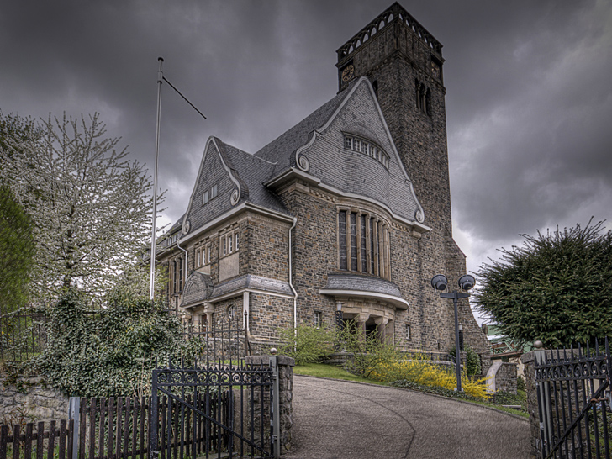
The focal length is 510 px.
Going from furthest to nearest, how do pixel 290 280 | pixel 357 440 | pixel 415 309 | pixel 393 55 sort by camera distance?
pixel 393 55 → pixel 415 309 → pixel 290 280 → pixel 357 440

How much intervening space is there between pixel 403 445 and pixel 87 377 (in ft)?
22.4

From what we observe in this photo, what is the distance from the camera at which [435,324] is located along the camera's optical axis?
95.6 feet

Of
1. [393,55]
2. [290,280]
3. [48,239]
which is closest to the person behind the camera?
[48,239]

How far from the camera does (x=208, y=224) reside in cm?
2385

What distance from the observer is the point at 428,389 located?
1428cm

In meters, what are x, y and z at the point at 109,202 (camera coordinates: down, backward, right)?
(-0.99, -18.71, -7.13)

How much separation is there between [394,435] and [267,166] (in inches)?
742

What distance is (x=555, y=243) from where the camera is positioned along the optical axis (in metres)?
14.2

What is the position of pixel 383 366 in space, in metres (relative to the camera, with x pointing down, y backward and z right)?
(4.55, -16.84, 2.57)

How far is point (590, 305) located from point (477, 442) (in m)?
6.45

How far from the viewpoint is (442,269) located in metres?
31.3

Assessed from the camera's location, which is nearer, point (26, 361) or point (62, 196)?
point (26, 361)

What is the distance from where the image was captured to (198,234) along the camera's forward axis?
2500cm

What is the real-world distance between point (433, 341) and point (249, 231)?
13449 millimetres

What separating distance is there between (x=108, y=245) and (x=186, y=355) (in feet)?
27.8

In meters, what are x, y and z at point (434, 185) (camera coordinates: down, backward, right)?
(-2.87, -33.06, 8.34)

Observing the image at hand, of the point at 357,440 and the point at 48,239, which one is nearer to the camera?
the point at 357,440

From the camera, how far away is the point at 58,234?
17.3 metres

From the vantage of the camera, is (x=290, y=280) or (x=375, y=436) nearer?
(x=375, y=436)

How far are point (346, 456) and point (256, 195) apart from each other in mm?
15785

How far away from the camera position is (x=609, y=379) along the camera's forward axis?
4521 millimetres

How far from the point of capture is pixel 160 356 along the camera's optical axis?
11041 millimetres
